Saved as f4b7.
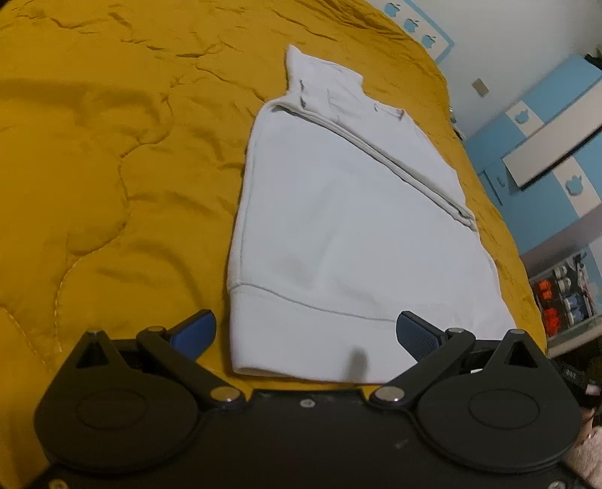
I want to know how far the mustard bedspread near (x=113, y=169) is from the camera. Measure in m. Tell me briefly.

Close to 0.152 m.

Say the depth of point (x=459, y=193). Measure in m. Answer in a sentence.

It's about 0.586 m away.

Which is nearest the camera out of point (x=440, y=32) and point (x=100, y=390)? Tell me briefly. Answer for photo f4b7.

Going with point (x=100, y=390).

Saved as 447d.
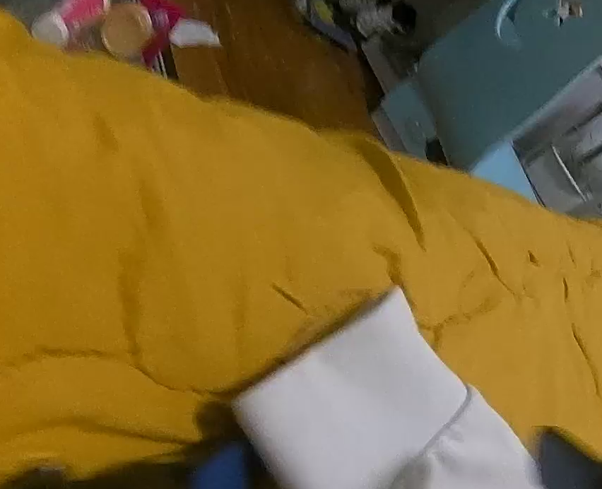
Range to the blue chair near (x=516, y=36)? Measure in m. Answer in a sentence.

It's about 0.737 m away.

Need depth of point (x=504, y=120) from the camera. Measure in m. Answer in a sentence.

It's roughly 0.715 m from the lens.

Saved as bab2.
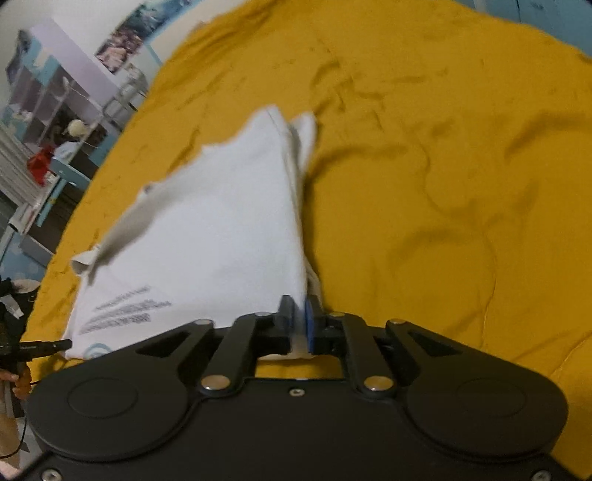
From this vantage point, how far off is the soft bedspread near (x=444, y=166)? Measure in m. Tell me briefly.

Estimated at 0.172 m.

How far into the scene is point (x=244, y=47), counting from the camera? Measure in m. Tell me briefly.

Roughly 0.942 m from the viewpoint.

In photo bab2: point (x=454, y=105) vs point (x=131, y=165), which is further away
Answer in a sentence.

It's point (x=131, y=165).

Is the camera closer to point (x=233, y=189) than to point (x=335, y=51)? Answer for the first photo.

Yes

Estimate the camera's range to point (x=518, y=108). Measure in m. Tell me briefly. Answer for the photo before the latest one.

Around 0.702 m.

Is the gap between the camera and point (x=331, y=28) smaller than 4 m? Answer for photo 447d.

Yes

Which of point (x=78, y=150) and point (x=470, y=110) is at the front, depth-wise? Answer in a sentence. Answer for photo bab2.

It looks like point (x=470, y=110) is nearer.

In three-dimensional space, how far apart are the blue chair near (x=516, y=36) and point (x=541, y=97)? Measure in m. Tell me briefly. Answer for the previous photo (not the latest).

roughly 0.148 m

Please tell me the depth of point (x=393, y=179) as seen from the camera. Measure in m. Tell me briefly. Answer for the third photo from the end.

About 0.389 m from the camera.

